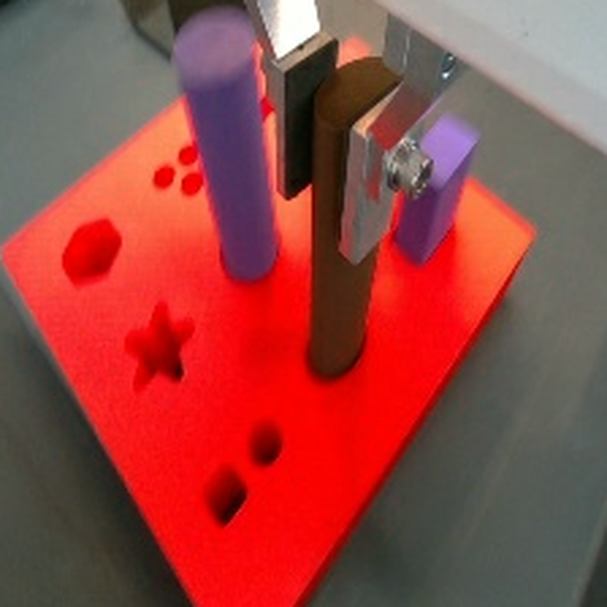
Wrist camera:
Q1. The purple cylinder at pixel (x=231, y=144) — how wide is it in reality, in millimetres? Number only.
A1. 29

